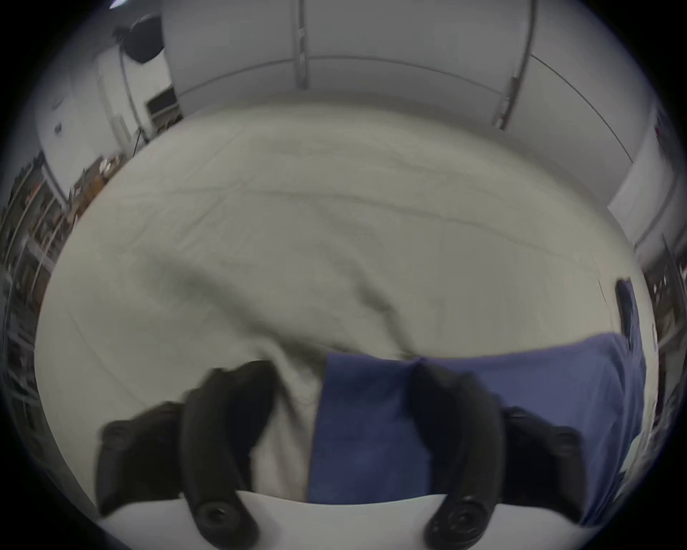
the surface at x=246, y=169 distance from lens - 187 mm
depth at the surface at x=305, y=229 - 142 mm
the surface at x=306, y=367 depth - 102 mm
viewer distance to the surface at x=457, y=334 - 106 mm
